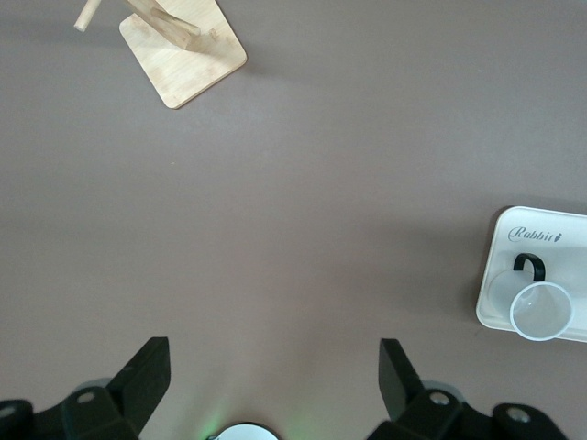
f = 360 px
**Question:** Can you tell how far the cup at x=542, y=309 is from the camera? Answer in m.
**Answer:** About 0.576 meters

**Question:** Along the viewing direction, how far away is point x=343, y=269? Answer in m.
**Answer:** About 0.637 meters

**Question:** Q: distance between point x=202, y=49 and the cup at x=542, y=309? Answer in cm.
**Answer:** About 70.4 centimeters

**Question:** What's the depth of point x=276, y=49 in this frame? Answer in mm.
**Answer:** About 584 millimeters

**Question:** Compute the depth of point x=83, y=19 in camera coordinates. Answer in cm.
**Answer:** About 36.9 centimeters

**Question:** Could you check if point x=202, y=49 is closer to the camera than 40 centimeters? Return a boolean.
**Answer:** False

